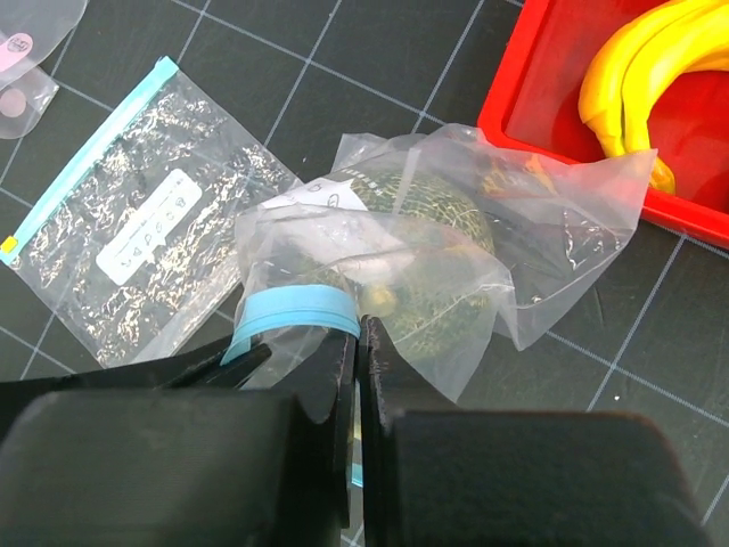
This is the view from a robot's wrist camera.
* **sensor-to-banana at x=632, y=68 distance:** 26.7 cm
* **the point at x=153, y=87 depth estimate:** 37.8 cm
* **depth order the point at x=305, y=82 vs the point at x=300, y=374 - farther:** the point at x=305, y=82
